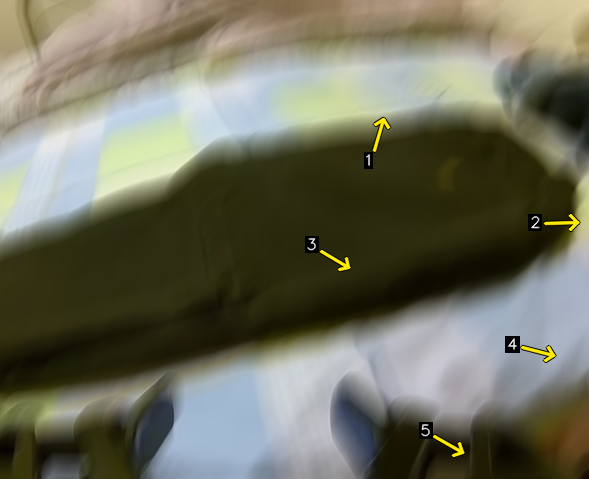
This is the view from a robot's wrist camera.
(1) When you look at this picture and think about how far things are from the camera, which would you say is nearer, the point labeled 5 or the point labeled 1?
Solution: Between the point labeled 5 and the point labeled 1, the one that comes first in depth is the point labeled 5.
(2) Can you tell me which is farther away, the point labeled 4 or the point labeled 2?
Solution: Comparing the point labeled 4 with the point labeled 2, the object at greater depth is the point labeled 2.
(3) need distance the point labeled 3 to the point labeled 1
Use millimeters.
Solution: The point labeled 3 and the point labeled 1 are 364 millimeters apart.
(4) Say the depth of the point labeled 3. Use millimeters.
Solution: The distance from the camera to the point labeled 3 is 273 millimeters.
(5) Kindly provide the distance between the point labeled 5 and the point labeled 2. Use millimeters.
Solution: The estimated distance from the point labeled 2 to the point labeled 5 is 368 millimeters.
